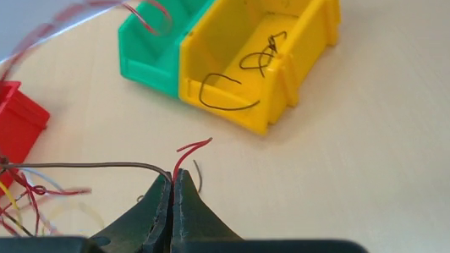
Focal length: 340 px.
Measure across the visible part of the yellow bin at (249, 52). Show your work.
Physical size ≈ 13.2 cm
Edges: (214, 0), (312, 65)
Size in pixels = √((312 - 214)² + (65 - 0)²) = 118 px
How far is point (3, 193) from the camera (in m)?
0.493
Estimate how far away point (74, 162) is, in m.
0.466
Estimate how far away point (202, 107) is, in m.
0.379
